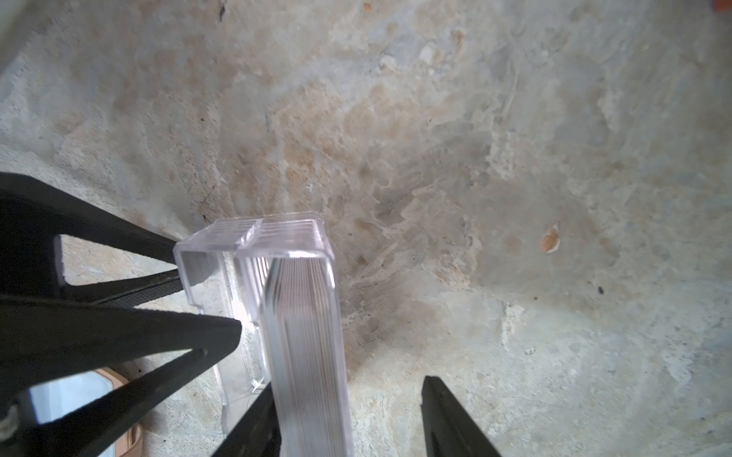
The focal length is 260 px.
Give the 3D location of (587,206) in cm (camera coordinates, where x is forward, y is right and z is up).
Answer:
(11.1, 10.2, 1.6)

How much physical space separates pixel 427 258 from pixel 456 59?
0.266 feet

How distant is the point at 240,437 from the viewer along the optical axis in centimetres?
6.6

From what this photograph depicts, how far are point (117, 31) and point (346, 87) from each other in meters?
0.12

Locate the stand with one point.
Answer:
(253,237)

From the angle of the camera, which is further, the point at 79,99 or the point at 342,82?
the point at 79,99

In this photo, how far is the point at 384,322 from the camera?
141 millimetres

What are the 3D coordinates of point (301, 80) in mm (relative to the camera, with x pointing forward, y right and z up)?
(118, -24, 72)

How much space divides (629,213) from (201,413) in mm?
269

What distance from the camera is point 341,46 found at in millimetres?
112

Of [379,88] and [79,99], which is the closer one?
[379,88]

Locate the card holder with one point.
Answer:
[130,438]

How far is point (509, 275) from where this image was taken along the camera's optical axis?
0.12 m

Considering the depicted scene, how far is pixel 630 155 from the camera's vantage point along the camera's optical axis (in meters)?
0.10

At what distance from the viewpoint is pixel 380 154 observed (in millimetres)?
120

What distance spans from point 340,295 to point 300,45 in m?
0.11

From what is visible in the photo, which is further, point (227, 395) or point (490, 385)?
point (227, 395)

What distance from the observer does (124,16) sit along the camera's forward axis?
12.4 cm

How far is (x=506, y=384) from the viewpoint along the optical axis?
0.14 metres
